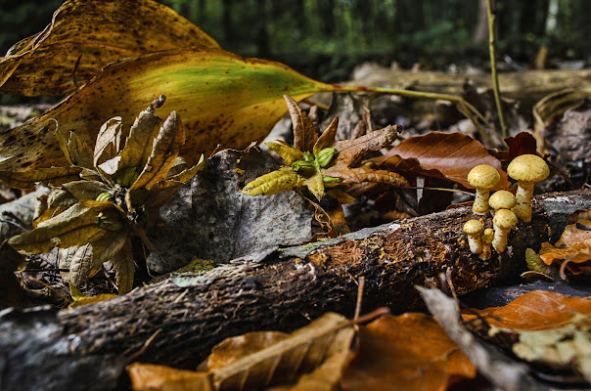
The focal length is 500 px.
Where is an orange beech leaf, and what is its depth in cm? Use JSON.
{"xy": [442, 157], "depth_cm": 20.4}
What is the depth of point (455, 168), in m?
0.199
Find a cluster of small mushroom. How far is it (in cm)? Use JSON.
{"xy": [502, 201], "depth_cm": 16.2}
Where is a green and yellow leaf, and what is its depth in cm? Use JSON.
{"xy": [63, 231], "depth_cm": 15.6}
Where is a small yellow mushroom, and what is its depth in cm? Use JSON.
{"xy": [526, 181], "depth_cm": 16.8}
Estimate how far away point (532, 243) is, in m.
0.177
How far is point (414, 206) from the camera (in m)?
0.209
